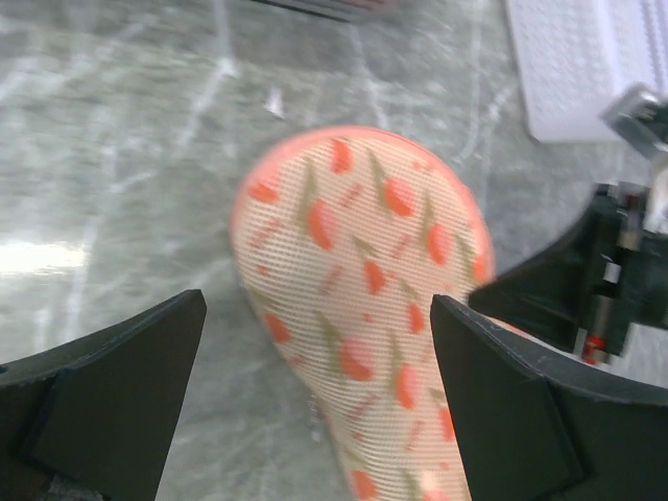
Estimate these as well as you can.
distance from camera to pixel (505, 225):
15.5 in
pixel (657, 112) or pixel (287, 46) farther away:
Pixel (287, 46)
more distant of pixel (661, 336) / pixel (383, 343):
Pixel (661, 336)
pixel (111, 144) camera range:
9.2 in
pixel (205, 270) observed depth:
10.0 in
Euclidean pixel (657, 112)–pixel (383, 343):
7.6 in
